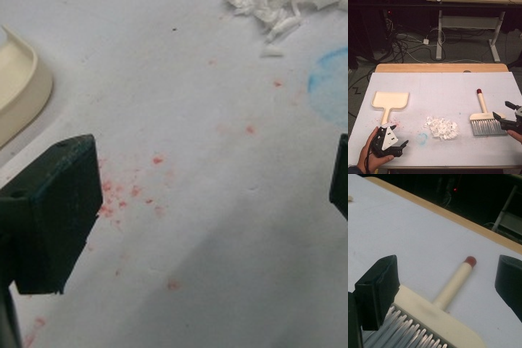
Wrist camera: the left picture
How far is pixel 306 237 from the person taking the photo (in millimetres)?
112

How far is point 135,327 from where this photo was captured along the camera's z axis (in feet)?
0.39

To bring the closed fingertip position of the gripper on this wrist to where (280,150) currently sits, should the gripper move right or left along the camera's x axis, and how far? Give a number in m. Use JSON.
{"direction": "right", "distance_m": 0.032}

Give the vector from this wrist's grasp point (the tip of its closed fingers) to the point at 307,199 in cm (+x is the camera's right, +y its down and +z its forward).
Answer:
(3.8, 1.4, 1.1)

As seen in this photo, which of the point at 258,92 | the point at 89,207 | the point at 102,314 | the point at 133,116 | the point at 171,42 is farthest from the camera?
the point at 171,42

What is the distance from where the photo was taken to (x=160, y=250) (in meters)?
0.13

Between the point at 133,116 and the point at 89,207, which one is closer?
the point at 89,207

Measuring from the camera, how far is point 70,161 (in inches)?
3.40

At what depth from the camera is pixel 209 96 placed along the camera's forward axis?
0.529ft

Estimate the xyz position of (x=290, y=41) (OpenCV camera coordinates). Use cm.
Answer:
(6.2, -7.0, 16.1)

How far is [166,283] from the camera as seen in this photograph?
0.400 ft

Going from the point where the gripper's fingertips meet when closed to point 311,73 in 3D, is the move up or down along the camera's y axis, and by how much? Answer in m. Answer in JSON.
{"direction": "up", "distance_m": 0.044}

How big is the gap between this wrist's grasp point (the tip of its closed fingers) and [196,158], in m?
0.04

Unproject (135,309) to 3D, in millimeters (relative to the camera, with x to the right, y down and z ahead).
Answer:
(-14, 52, 121)

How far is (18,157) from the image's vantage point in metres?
0.19

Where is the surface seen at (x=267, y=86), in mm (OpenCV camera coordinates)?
(46, -43, 152)

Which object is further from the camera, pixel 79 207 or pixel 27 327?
pixel 27 327

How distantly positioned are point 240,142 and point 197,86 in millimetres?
45

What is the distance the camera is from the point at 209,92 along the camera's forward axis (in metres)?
0.16

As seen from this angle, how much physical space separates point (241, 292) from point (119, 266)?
51 mm

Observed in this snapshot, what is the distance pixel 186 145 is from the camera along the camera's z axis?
0.494 ft

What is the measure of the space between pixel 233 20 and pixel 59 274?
16.9 cm

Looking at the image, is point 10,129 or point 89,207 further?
point 10,129

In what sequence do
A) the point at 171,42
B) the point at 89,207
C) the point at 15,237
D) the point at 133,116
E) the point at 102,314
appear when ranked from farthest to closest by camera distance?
the point at 171,42
the point at 133,116
the point at 102,314
the point at 89,207
the point at 15,237

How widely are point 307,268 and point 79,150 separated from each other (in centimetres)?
8.5

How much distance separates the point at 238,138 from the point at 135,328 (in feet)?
0.29

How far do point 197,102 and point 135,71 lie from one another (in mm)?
51
